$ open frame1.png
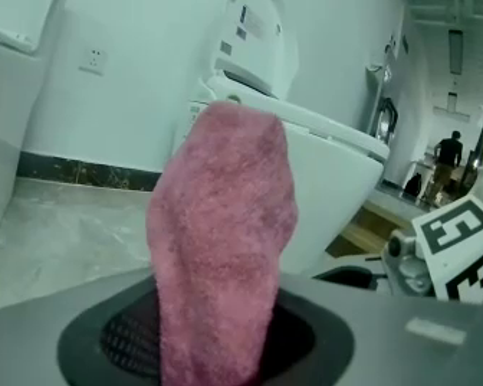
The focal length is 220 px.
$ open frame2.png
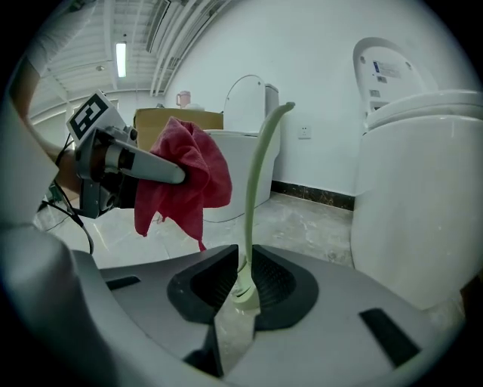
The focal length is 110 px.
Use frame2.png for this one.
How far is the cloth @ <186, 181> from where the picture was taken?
13.8 cm

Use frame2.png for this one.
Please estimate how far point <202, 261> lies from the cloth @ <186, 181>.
10.2 cm

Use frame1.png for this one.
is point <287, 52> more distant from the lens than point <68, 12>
yep

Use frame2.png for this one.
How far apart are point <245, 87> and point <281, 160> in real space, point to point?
55.3 cm

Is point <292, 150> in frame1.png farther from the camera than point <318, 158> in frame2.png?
nope

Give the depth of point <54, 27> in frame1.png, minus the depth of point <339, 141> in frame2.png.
-21.3 cm

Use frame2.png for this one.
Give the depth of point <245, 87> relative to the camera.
56.3 cm

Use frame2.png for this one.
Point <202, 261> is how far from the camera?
7.0 cm

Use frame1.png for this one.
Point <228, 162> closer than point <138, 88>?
yep

